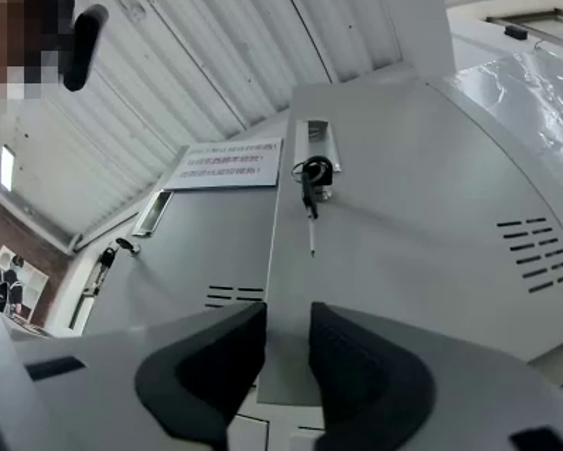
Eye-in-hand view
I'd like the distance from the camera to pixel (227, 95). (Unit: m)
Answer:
1.36
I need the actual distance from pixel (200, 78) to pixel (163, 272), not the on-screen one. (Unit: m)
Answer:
1.52
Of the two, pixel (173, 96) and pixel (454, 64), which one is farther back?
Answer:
pixel (173, 96)
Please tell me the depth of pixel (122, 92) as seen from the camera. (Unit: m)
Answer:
1.30
